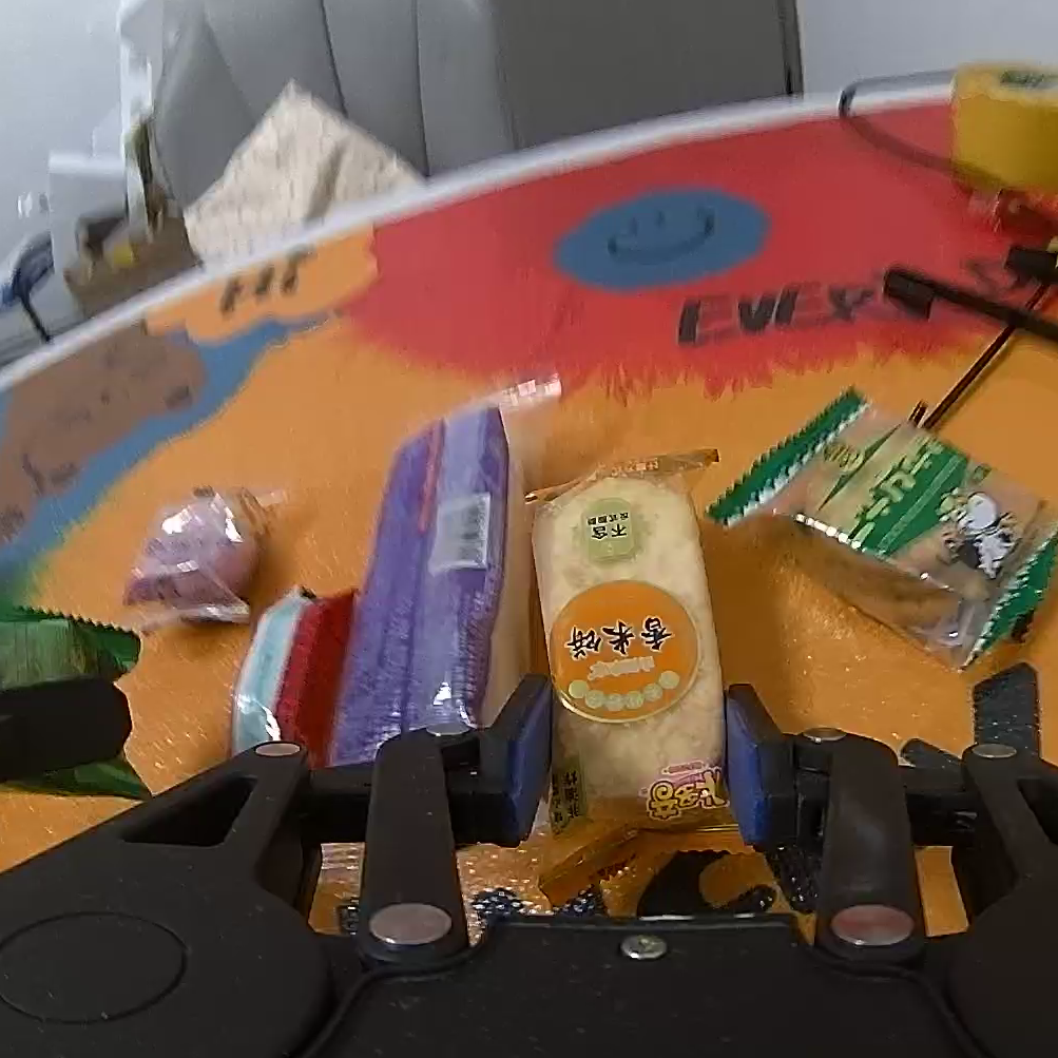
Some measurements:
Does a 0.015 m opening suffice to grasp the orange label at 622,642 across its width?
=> Nope.
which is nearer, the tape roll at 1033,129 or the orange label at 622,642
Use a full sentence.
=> Comparing how far the tape roll at 1033,129 and the orange label at 622,642 are from the camera, the nearer is the orange label.
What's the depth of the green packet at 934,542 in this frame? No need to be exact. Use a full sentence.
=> The estimated depth of the green packet at 934,542 from the camera is 0.18 m.
